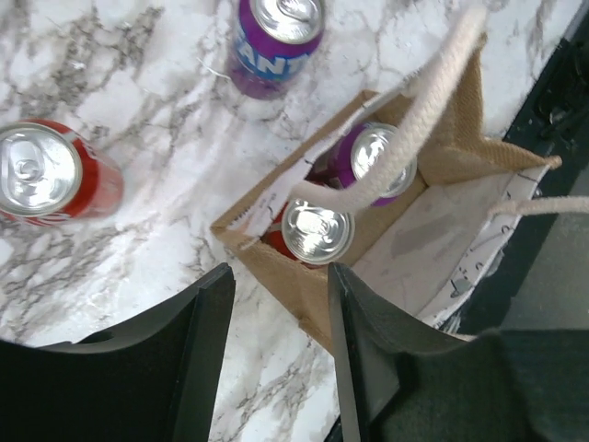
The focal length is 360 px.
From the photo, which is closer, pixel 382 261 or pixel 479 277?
pixel 479 277

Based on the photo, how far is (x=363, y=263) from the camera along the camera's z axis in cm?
37.1

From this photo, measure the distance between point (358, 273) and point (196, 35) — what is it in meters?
0.276

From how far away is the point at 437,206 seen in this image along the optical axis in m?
0.351

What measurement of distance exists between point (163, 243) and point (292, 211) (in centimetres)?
15.1

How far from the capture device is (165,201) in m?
0.333

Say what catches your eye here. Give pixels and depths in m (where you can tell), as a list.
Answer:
- red can (317, 230): 0.252 m
- purple can (373, 157)
- canvas bag (465, 129): 0.258 m

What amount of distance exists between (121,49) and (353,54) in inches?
8.93

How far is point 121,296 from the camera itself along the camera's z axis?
324 millimetres

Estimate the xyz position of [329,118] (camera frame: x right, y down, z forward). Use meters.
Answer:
(0.033, -0.112, 0.375)

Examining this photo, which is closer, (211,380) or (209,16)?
(211,380)

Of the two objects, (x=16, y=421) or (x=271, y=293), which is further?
(x=271, y=293)

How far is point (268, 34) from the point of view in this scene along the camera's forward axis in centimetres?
24.3

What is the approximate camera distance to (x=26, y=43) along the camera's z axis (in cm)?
30.0

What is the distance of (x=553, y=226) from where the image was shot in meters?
0.461

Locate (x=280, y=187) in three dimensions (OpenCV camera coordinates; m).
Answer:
(-0.011, -0.024, 0.230)

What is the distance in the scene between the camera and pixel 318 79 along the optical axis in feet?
1.217

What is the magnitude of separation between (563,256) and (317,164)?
0.388 m
